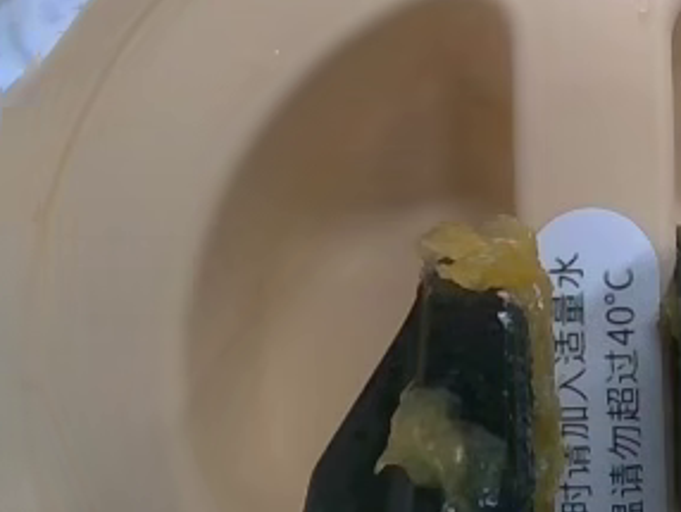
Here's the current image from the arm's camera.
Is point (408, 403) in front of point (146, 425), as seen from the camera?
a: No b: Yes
b
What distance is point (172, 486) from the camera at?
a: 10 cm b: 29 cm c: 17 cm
a
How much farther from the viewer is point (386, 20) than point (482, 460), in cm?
4 cm
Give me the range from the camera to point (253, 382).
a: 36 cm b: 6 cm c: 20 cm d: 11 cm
d
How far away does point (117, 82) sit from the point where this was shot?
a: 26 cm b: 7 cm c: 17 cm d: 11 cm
d
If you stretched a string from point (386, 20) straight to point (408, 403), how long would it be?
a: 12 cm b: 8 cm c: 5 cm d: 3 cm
c
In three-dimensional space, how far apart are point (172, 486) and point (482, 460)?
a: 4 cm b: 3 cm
a
